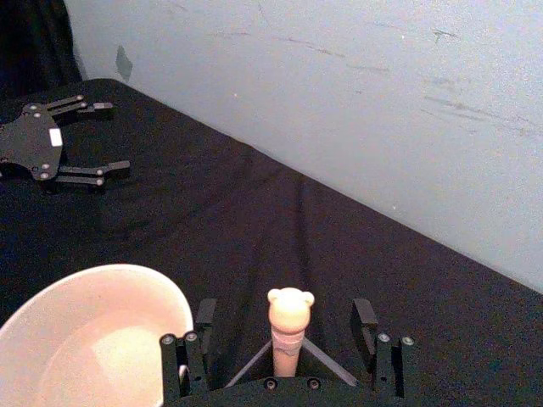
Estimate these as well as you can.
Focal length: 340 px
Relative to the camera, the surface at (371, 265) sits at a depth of 0.371 m.
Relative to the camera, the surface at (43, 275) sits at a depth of 0.342 m.
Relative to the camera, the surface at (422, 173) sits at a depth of 0.388 m.
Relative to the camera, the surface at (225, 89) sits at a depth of 0.535 m.
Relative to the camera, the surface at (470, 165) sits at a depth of 0.348 m.
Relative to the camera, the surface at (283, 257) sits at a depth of 0.376 m.
